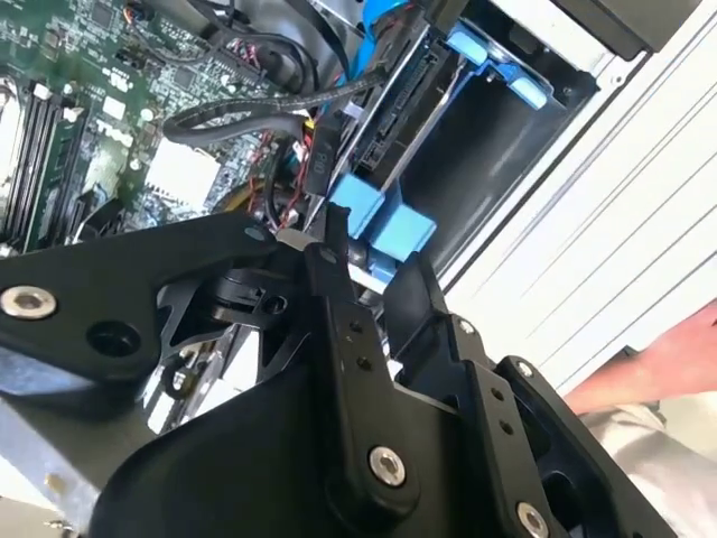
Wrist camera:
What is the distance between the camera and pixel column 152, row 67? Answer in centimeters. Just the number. 30.3
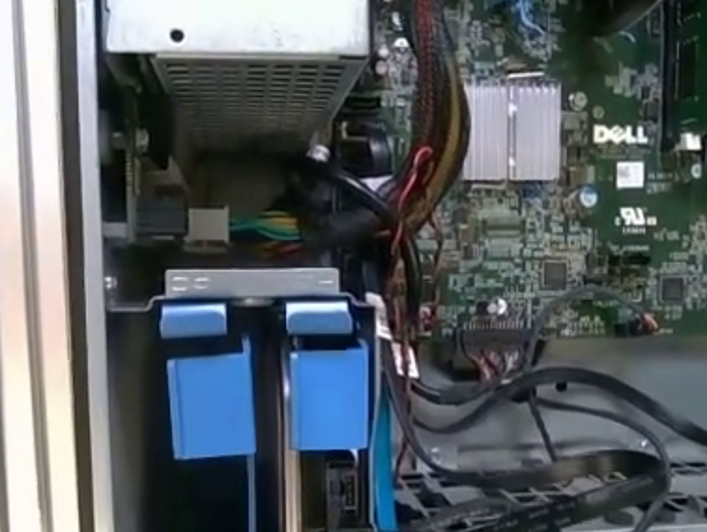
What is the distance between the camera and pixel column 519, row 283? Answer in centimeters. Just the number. 34.1
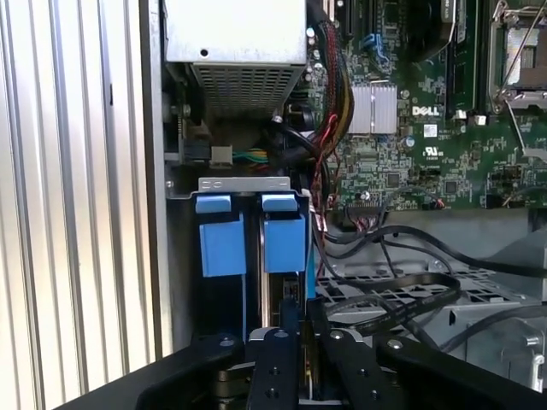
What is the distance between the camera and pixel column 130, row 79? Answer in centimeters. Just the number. 29.9
